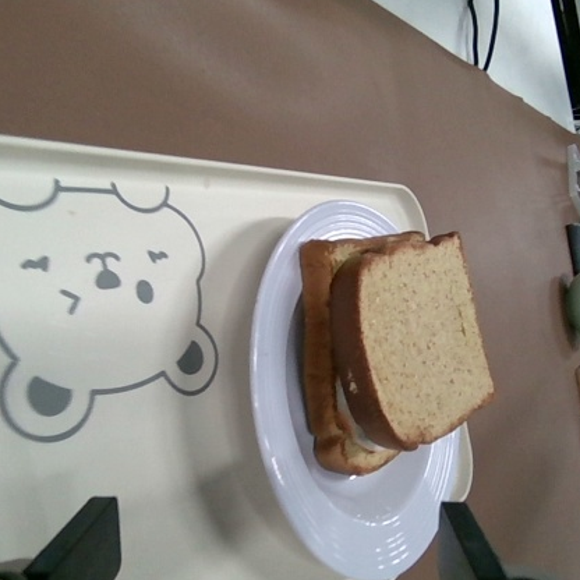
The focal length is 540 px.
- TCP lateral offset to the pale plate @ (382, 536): right: 5.0 cm
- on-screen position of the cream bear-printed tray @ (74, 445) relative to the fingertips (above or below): above
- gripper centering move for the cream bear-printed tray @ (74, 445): left: 8.3 cm / up: 1.3 cm
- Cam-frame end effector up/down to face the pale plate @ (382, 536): down
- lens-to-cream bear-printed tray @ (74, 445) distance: 20.7 cm
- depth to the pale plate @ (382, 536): 31.8 cm
